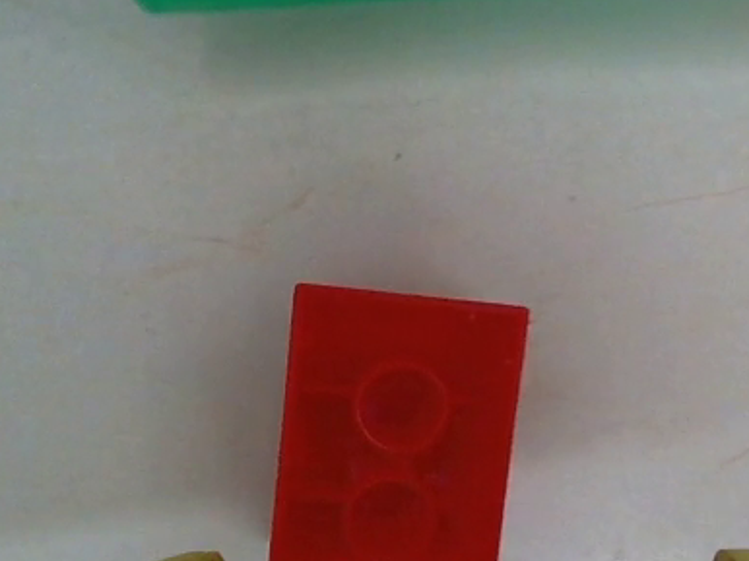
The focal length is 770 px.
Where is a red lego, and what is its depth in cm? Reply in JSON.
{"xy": [402, 391], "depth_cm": 10.4}
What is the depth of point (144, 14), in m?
0.114
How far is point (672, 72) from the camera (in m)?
0.128
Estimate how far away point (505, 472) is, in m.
0.107
